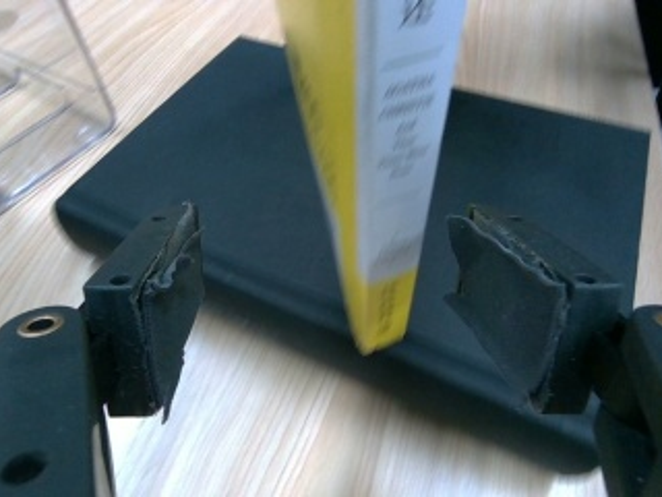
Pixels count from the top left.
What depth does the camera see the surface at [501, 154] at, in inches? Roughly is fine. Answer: 8 inches
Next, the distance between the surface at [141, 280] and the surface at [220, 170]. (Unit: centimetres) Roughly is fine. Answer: 12 centimetres
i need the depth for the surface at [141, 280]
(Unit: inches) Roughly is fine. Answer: 3 inches
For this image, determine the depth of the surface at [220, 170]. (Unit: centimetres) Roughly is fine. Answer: 19 centimetres
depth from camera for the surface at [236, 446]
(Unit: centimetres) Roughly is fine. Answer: 16 centimetres
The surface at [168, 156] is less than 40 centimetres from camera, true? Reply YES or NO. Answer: YES
